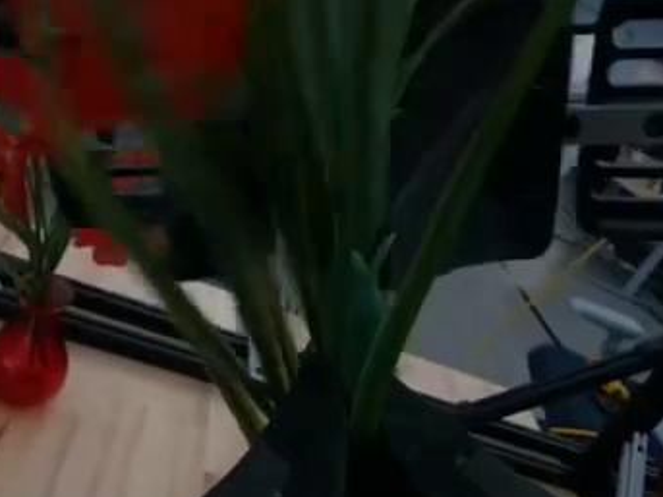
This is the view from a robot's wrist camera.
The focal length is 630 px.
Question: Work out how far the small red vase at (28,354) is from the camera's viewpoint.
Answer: about 48.1 centimeters

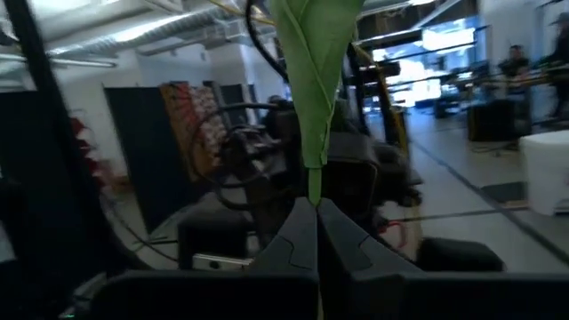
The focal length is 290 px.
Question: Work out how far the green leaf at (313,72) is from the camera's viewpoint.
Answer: about 10.0 centimeters

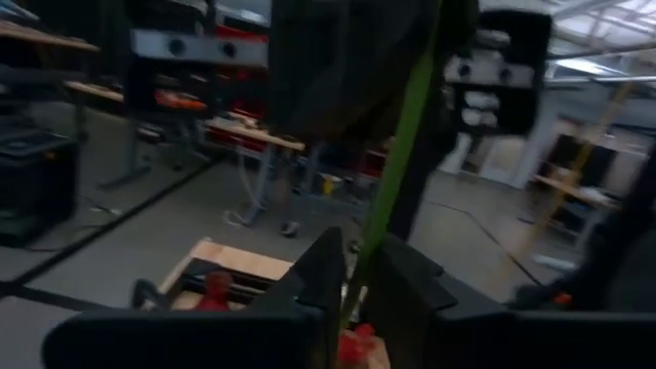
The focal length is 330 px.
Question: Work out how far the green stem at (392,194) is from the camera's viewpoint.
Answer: about 9.0 centimeters

